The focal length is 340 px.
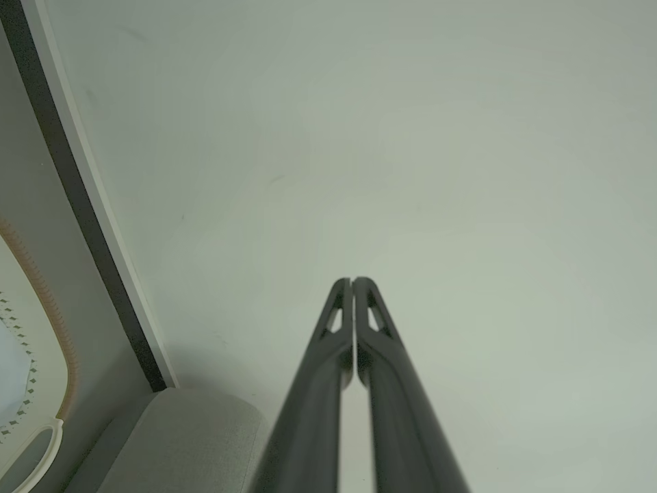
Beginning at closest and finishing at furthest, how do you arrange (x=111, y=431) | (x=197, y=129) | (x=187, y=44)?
(x=187, y=44)
(x=197, y=129)
(x=111, y=431)

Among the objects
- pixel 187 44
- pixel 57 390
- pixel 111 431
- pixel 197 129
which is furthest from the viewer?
pixel 111 431

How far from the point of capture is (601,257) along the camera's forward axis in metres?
0.585

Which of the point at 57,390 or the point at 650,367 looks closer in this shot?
the point at 57,390

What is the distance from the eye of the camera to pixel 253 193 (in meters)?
0.584

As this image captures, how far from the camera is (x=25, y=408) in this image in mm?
411

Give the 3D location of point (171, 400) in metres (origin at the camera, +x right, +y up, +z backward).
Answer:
(-0.319, -0.313, -0.675)

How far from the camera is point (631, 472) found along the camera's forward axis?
0.860 m

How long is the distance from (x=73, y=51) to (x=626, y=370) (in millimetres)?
1217

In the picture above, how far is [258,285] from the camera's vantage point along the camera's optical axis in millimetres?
676

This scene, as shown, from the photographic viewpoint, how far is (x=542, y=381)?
74.2 cm

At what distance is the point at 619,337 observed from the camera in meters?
0.660

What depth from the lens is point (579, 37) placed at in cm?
44.0

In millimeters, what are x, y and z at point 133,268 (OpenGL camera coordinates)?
(-387, -45, -676)

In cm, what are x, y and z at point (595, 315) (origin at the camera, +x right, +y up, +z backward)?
(55.1, -14.2, -64.4)

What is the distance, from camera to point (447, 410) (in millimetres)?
816

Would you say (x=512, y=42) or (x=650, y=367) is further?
(x=650, y=367)

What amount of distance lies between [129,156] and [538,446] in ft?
3.906

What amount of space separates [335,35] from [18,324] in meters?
0.553

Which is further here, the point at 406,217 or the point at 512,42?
the point at 406,217

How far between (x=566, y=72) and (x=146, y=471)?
905 millimetres

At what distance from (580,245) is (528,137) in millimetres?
237

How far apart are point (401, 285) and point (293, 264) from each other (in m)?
0.216
